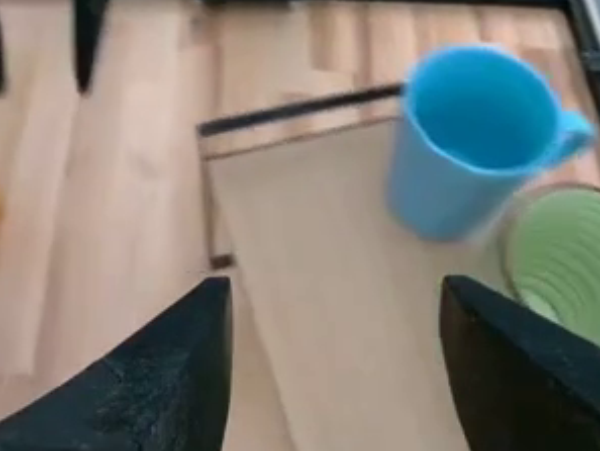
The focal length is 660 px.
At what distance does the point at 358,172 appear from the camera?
44.6 cm

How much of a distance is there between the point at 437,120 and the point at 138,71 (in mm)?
356

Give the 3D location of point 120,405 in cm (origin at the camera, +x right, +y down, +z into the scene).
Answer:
(-1.7, 1.7, 6.4)

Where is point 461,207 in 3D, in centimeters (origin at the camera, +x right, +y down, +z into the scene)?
(9.2, -1.1, 37.7)

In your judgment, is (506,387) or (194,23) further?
(194,23)

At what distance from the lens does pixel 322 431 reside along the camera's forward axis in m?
0.37

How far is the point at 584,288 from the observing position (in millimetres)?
319

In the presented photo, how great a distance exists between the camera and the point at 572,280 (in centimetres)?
32.0

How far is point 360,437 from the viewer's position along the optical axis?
1.216ft

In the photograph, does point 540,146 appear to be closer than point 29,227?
Yes

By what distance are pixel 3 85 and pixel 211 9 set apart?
1.530 ft

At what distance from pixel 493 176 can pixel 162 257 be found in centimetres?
31.3

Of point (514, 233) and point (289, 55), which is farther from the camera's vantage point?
point (289, 55)

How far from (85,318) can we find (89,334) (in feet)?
0.05

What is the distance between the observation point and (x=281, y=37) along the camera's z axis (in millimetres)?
684

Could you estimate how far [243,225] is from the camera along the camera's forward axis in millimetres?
421

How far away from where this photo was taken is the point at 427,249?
0.43 m

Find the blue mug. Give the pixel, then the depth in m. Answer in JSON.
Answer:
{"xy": [469, 142], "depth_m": 0.413}
